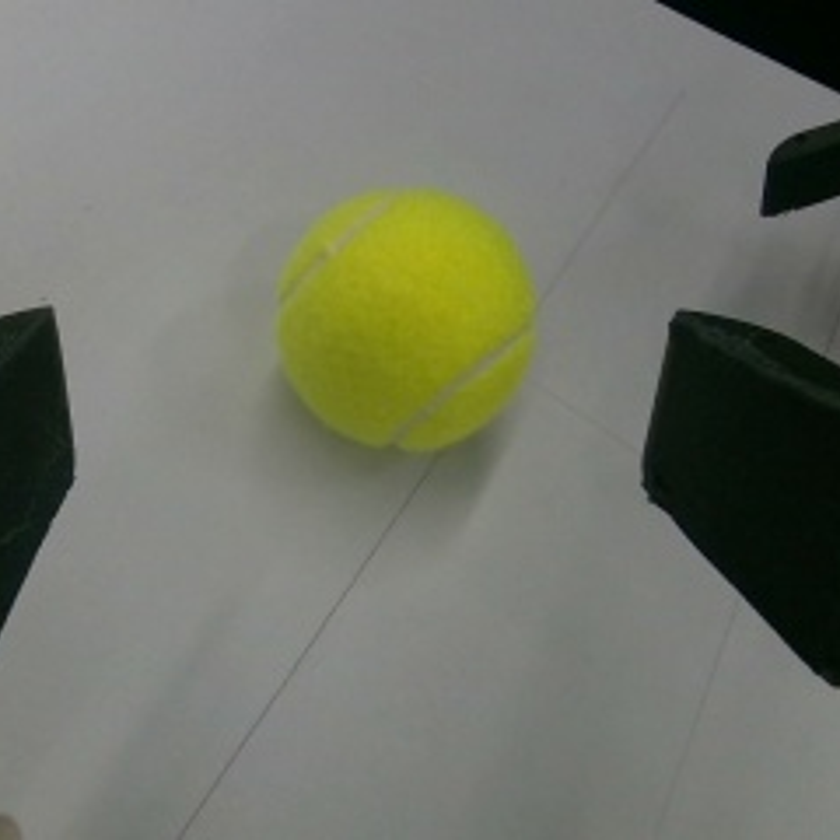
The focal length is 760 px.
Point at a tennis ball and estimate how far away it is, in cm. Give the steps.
Position in the image: (407, 320)
Edges: (406, 190), (406, 449)
Apparent size = 449 - 190 = 259 px
True size ≈ 6.2 cm
Distance = focal length * true size / apparent size = 760 * 6.2 / 259 = 18.2 cm
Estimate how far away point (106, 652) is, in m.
0.177
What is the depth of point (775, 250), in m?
0.295
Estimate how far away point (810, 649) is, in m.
0.078
